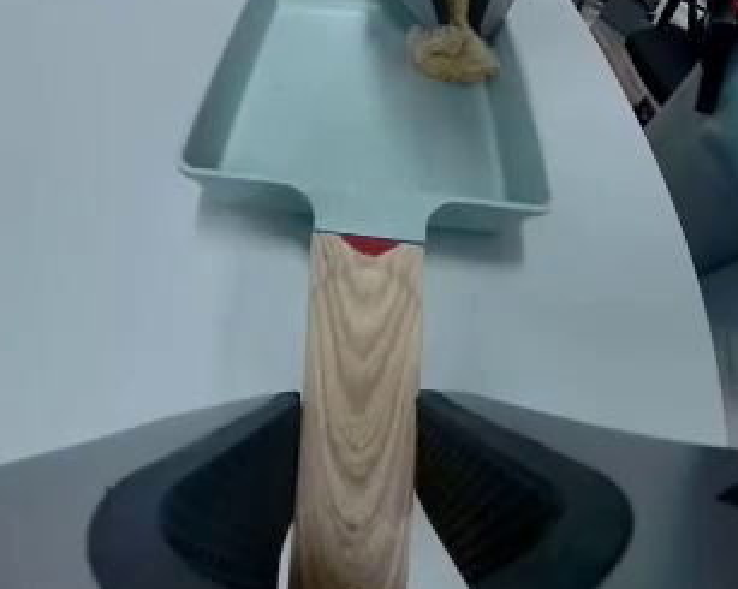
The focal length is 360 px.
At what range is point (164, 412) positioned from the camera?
135mm

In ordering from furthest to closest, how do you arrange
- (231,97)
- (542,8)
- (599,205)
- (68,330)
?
(542,8) > (599,205) > (231,97) > (68,330)

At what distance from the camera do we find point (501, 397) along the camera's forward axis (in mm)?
155

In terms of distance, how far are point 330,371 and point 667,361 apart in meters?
0.181

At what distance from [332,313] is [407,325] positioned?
0.023 meters

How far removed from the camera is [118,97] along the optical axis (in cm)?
16.6

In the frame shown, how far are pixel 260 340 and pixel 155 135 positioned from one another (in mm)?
126

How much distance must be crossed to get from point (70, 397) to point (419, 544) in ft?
0.504

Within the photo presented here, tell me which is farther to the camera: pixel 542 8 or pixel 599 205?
pixel 542 8

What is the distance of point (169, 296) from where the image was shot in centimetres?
14.7

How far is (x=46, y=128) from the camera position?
15.4 centimetres

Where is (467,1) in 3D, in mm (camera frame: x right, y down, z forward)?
(64, -178, 173)

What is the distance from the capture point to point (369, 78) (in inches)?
7.56

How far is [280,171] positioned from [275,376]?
9.6 centimetres

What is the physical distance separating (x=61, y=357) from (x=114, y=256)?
52 millimetres

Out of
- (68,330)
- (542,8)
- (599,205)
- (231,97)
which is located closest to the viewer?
(68,330)

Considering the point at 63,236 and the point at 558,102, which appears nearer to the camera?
the point at 63,236

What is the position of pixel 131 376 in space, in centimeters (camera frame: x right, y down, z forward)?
(-9.8, 3.8, 13.6)

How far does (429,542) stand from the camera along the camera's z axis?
0.449 feet

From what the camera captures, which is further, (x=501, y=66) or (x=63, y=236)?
(x=501, y=66)

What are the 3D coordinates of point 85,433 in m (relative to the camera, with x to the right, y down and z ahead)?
(-0.115, 0.063, 0.126)

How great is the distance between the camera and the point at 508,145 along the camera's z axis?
18.0cm

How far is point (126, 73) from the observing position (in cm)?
17.1
